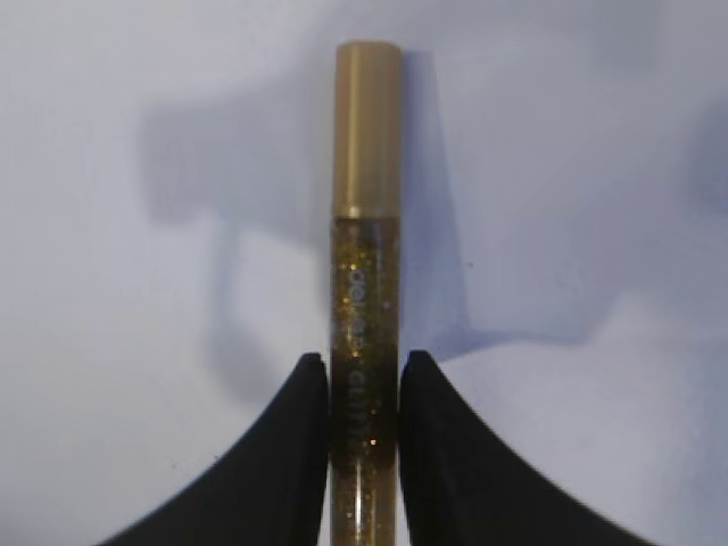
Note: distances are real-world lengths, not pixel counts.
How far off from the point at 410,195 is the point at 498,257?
2.4cm

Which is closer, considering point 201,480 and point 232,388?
point 201,480

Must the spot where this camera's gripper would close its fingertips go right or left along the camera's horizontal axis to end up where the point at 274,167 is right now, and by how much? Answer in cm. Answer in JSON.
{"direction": "left", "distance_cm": 1.9}

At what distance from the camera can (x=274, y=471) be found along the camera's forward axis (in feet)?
0.246

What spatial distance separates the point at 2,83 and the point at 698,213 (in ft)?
0.489

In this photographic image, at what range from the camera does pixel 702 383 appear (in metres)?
0.125

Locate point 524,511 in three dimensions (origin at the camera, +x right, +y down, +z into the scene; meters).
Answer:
(0.018, 0.030, 0.065)

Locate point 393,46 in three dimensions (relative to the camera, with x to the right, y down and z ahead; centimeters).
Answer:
(0.5, -3.8, 10.5)

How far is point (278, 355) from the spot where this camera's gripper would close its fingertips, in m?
0.028

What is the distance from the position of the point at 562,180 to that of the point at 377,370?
0.053 metres

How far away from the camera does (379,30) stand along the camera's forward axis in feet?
0.352

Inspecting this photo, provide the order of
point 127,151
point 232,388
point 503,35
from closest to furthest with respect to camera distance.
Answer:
point 503,35 → point 127,151 → point 232,388

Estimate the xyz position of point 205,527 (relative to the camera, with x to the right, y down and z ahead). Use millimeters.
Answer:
(-18, 31, 62)

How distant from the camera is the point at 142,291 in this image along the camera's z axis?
13.9 cm

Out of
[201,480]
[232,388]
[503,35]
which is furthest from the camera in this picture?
[232,388]

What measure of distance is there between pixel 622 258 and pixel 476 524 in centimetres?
7.4

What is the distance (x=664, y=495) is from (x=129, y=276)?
142 millimetres

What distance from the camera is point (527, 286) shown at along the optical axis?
0.403 ft

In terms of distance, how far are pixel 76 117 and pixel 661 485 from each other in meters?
0.161

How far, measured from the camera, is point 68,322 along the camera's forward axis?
146 mm

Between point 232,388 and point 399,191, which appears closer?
point 399,191

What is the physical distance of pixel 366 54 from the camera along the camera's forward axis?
10.4cm

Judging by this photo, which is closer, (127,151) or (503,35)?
(503,35)

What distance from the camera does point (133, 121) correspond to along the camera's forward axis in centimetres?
12.2

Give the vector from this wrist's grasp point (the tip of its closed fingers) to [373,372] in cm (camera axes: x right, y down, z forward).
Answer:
(0.3, -0.1, -0.9)

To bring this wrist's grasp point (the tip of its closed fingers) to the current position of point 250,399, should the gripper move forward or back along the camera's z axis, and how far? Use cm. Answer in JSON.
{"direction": "forward", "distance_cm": 2.5}

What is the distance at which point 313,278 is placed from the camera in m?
0.130
